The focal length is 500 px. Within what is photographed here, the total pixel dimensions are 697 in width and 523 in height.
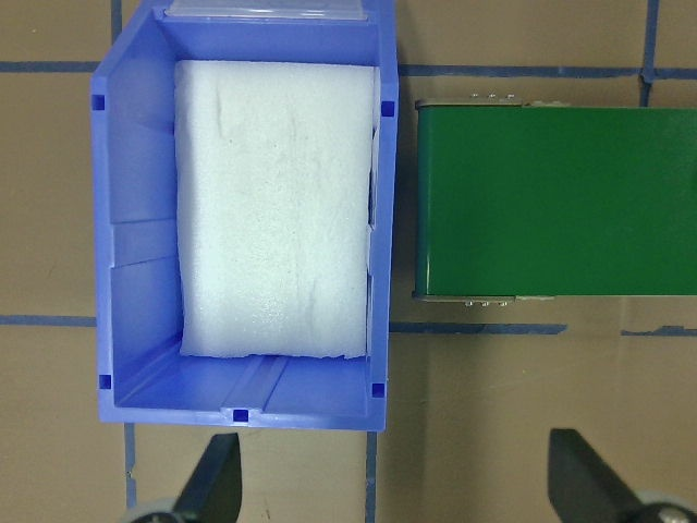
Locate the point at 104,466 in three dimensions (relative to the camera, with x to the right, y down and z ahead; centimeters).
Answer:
(-24.6, 20.2, 50.0)

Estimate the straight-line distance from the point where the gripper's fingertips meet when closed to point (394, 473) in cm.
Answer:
36.8

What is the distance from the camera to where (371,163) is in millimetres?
424

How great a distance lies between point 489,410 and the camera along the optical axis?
1.599ft

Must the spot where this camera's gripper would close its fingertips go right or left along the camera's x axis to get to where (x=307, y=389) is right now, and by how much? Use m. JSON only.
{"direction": "left", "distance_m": 0.046}

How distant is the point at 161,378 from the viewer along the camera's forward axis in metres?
0.402

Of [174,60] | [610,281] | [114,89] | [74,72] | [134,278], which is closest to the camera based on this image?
[114,89]

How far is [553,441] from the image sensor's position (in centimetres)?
14.3

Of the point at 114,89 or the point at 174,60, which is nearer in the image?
the point at 114,89

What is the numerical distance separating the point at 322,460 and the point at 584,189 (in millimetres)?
342

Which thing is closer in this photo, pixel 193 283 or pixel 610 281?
pixel 610 281

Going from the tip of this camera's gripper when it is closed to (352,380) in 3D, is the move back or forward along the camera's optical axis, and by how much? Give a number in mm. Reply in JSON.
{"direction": "forward", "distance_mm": 249}

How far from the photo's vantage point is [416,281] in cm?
41.0

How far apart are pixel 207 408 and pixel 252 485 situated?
0.621 ft

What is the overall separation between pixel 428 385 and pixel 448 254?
151mm

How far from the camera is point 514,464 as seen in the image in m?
0.493

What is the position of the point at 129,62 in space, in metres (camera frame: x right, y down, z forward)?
(-0.157, -0.141, 0.355)

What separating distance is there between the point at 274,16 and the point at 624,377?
0.448 m

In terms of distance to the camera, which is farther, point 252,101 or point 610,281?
point 252,101

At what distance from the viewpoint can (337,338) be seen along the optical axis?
1.469 feet

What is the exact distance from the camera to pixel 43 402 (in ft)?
1.621

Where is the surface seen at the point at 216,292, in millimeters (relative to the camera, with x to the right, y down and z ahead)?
(-119, 26, 444)

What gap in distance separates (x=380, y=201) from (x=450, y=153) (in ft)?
0.311

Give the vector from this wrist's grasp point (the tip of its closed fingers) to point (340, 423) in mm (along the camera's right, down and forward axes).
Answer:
(-20, 52, 186)

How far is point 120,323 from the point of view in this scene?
355 mm

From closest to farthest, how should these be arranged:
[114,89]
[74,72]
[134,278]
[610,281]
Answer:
1. [114,89]
2. [134,278]
3. [610,281]
4. [74,72]

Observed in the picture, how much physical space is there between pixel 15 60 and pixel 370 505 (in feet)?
1.763
